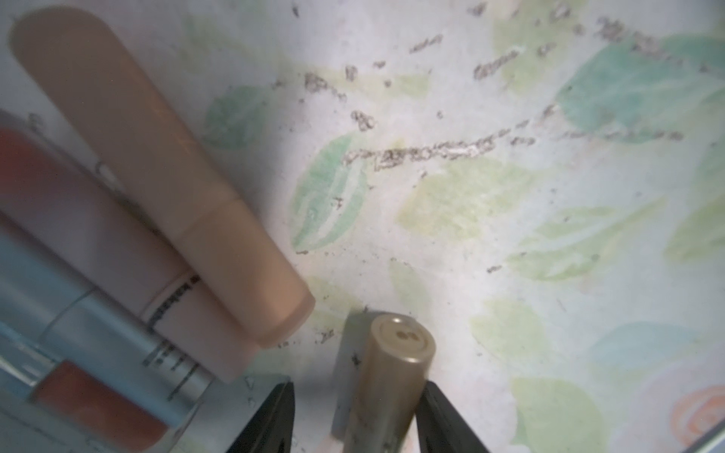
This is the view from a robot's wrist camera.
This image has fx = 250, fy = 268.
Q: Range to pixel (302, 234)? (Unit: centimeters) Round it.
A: I'd say 8 cm.
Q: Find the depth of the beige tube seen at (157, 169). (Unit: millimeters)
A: About 60 mm from the camera.
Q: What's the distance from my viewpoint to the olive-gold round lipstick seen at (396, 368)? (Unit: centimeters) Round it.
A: Depth: 7 cm.
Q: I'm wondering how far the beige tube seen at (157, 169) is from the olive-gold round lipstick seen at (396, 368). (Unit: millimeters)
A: Approximately 78 mm.
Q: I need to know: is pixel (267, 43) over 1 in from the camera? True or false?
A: true
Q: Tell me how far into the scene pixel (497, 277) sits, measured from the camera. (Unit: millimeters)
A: 82 mm or so.
